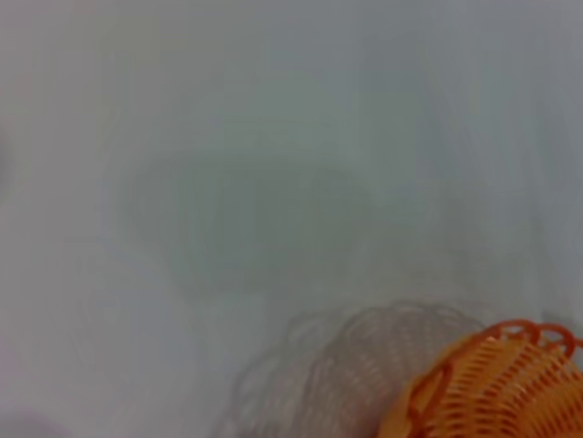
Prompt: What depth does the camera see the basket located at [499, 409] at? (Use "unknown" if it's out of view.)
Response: Approximately 10.7 in.

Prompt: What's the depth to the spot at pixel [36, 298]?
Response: About 6.6 in.

